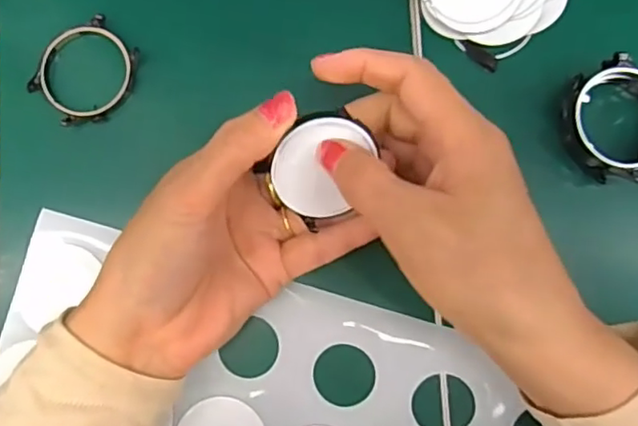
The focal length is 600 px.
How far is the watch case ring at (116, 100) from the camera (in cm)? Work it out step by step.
Endpoints: (29, 92), (105, 17)
Real span ≈ 5.2 cm
Span in pixels = √((105 - 29)² + (92 - 17)²) = 107 px
Depth = focal length · real span / span in pixels = 600 · 5.2 / 107 = 29.2 cm
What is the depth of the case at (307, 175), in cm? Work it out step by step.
Endpoints: (360, 122), (278, 208)
Real span ≈ 4.9 cm
Span in pixels = √((360 - 278)² + (208 - 122)²) = 119 px
Depth = focal length · real span / span in pixels = 600 · 4.9 / 119 = 24.7 cm
